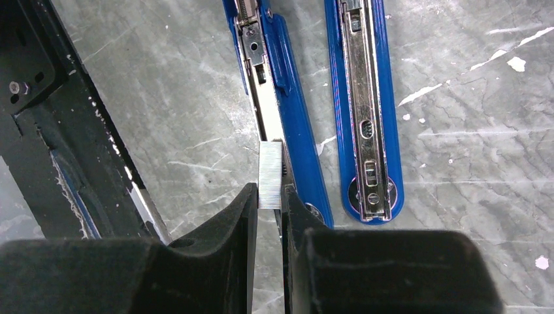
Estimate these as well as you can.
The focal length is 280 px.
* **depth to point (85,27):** 0.22 metres.
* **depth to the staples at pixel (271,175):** 0.14 metres.
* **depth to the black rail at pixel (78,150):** 0.24 metres.
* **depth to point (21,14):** 0.22 metres.
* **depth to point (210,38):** 0.19 metres.
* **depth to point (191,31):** 0.20 metres.
